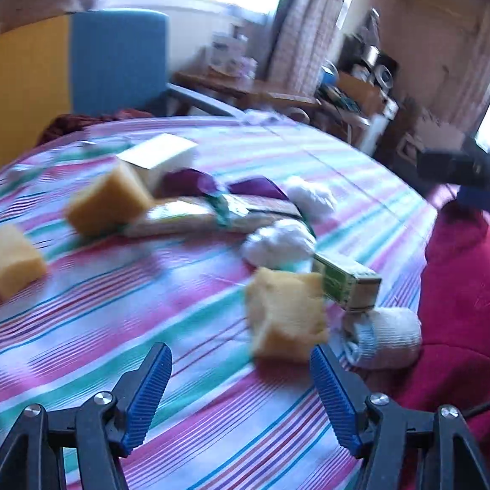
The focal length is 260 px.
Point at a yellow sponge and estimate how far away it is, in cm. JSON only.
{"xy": [284, 303], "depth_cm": 18.7}
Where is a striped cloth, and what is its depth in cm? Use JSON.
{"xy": [240, 450], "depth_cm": 14.0}
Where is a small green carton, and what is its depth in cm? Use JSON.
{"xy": [350, 282], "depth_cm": 18.8}
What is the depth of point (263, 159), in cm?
42.7
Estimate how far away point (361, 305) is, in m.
0.19
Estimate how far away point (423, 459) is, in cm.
5.4
